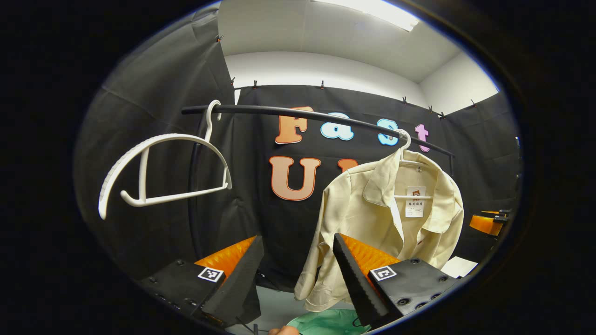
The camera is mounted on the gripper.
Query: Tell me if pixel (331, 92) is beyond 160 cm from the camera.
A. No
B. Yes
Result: A. No
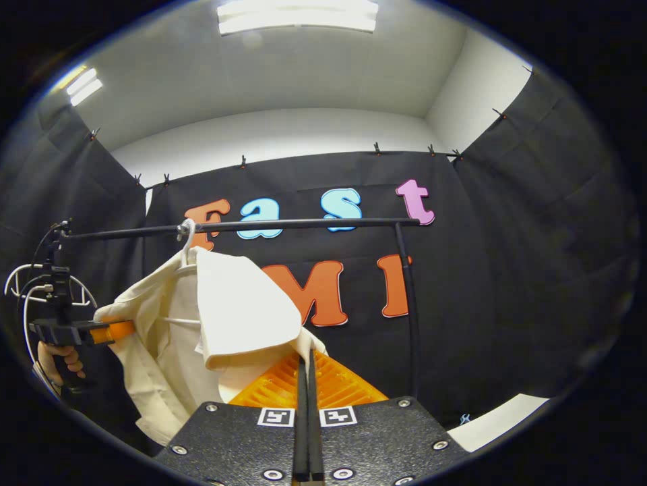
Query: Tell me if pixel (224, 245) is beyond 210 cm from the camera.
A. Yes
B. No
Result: B. No
